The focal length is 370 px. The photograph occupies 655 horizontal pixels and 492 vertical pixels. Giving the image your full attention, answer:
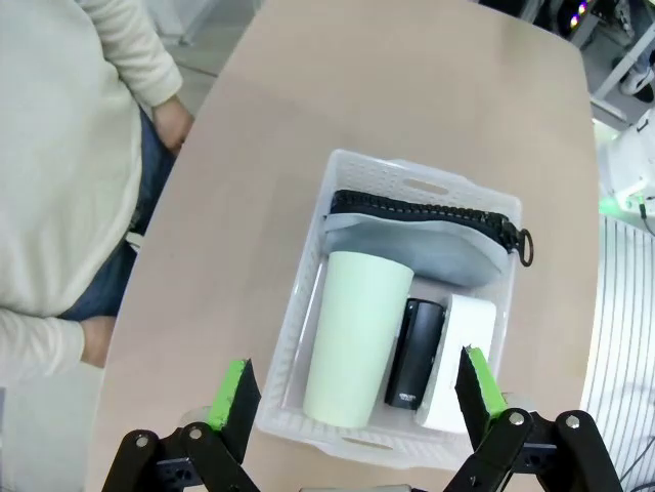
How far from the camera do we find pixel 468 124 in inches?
15.77

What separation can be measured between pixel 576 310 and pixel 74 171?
59.2 cm

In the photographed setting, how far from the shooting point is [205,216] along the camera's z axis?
401 millimetres

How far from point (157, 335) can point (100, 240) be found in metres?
0.14

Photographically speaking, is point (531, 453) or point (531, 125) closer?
point (531, 453)

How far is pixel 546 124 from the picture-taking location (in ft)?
1.30

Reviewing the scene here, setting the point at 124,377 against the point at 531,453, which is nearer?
the point at 531,453

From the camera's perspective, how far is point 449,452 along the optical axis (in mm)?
334

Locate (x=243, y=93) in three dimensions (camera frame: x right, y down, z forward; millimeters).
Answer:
(-104, -193, 420)

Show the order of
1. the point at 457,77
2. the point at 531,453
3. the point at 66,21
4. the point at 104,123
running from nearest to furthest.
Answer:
1. the point at 531,453
2. the point at 66,21
3. the point at 104,123
4. the point at 457,77

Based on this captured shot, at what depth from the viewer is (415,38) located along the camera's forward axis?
1.376 feet

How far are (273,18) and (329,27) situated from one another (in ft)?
0.26

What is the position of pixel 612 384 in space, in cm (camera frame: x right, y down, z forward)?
(49.4, 23.1, 47.9)

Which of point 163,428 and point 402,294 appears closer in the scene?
point 402,294

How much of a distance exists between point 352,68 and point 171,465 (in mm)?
442

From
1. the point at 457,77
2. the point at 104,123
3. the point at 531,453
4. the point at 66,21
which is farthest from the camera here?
the point at 457,77

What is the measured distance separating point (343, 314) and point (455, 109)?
0.28 m

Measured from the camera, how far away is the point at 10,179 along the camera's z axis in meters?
0.25

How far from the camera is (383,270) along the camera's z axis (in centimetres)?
30.3

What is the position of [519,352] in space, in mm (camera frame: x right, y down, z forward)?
(212, 111, 365)

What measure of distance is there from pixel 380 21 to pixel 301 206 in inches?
10.92

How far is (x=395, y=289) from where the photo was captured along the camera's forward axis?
30.7cm

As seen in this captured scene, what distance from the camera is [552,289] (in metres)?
0.37
